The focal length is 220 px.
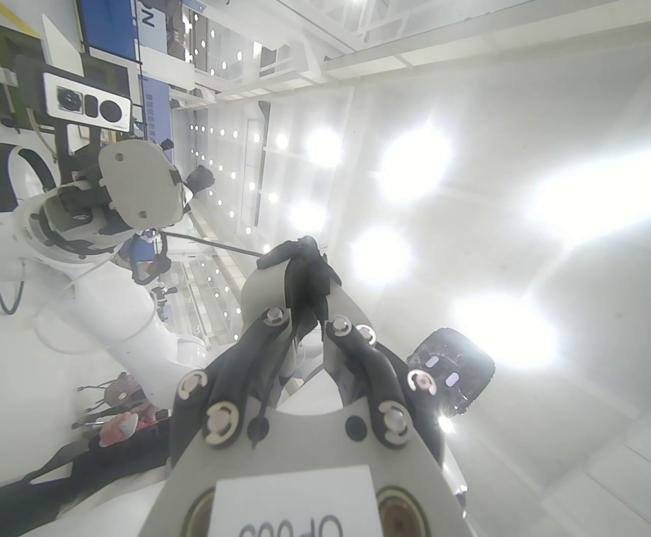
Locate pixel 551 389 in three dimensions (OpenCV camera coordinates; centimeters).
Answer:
(309.3, 159.2, 294.3)

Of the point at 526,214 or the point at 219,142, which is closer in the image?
the point at 526,214

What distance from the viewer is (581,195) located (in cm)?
243.3

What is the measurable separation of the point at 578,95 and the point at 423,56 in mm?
2217

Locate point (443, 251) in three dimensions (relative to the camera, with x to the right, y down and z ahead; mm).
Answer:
(2035, -227, 3533)

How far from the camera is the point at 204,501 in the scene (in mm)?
47

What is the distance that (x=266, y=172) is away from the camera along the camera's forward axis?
617.8 cm

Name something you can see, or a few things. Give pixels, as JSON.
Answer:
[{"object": "black tie", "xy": [213, 243]}]

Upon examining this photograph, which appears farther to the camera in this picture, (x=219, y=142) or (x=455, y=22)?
(x=219, y=142)

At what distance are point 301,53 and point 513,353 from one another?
21.425 ft

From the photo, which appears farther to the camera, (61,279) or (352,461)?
(61,279)

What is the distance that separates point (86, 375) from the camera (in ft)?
9.455

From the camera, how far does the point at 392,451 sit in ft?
0.177

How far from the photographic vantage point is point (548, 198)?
8.600ft

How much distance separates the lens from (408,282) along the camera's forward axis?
3.986 meters

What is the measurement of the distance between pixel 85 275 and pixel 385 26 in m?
6.111

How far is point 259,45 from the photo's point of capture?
5169mm

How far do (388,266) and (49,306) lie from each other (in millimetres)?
4325
